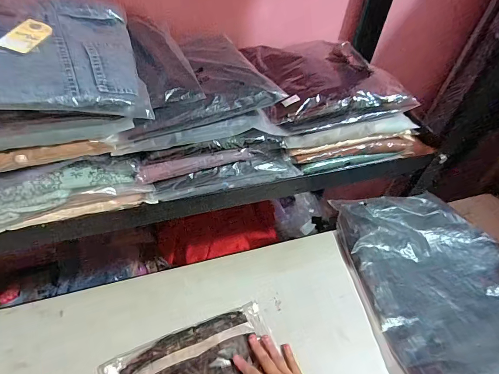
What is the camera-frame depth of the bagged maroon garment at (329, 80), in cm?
65.9
